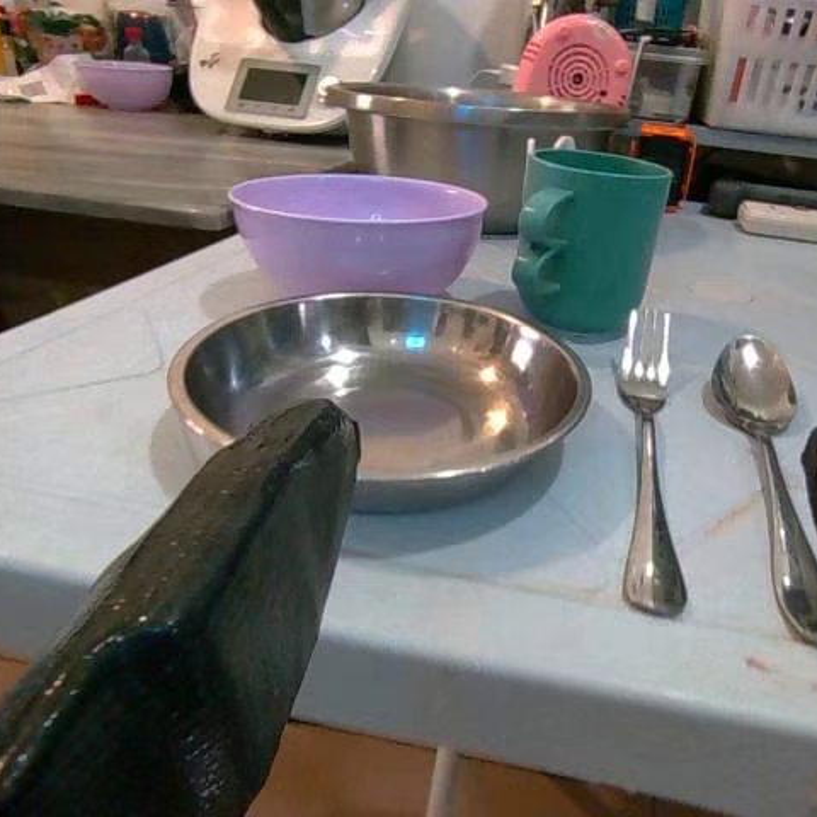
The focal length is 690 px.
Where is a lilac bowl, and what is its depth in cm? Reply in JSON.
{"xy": [325, 230], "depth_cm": 32.2}
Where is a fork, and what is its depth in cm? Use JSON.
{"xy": [654, 588], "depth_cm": 21.2}
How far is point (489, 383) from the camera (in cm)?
31.2
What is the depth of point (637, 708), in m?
0.18
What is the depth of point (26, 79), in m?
1.06
